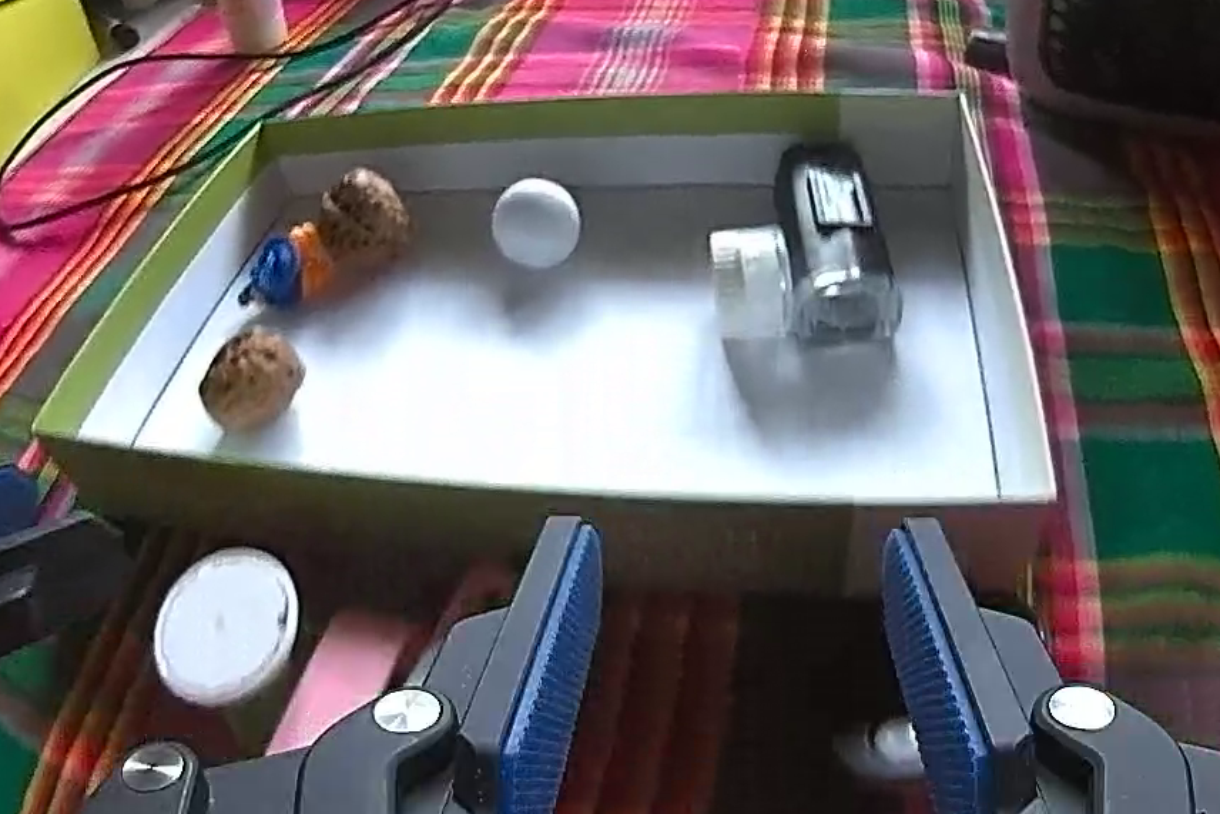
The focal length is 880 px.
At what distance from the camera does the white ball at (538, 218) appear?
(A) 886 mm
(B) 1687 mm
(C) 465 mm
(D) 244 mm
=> D
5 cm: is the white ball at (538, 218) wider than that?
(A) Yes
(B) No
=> B
